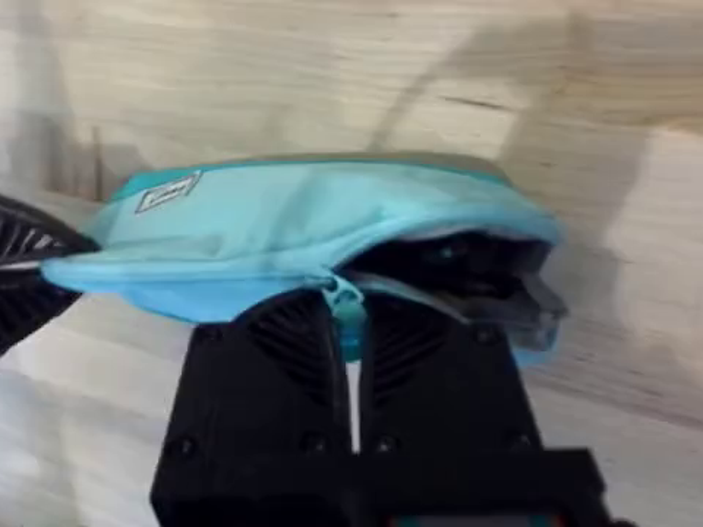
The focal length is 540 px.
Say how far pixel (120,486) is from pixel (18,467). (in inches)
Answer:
3.5 inches
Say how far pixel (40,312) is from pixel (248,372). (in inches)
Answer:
6.0 inches
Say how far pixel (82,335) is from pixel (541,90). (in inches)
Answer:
12.3 inches
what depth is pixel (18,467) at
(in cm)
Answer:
40.0 centimeters
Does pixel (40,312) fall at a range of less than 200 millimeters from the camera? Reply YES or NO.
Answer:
NO
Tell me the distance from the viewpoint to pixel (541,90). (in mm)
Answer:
249 millimeters
